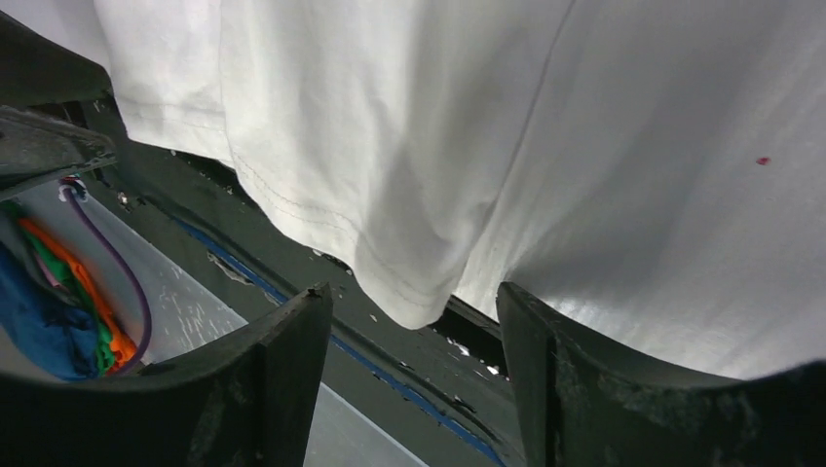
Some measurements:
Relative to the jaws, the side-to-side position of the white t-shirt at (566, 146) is 4 cm to the right.
